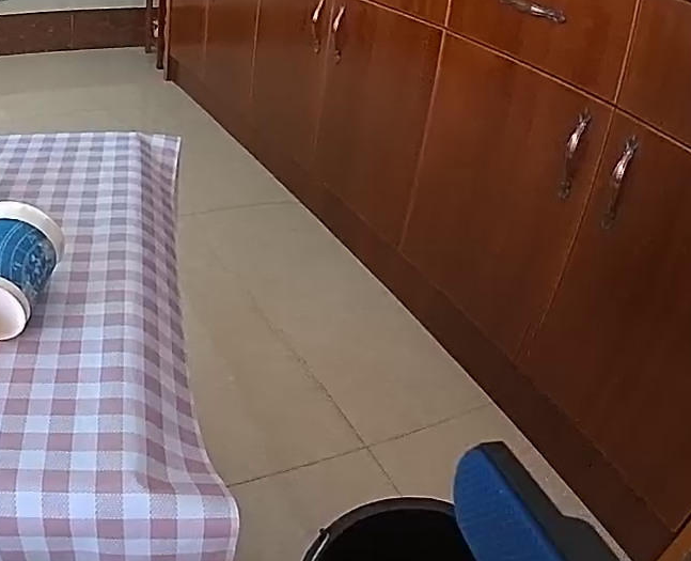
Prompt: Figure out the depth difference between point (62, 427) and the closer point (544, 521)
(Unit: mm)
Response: 256 millimetres

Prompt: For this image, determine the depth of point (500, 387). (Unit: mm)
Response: 1134 millimetres

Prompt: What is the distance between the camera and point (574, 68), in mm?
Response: 880 millimetres

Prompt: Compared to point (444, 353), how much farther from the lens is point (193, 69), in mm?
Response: 918 millimetres

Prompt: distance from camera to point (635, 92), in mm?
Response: 800 millimetres

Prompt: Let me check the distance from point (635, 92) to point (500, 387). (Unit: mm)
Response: 555 millimetres

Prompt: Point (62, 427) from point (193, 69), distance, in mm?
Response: 2040 millimetres

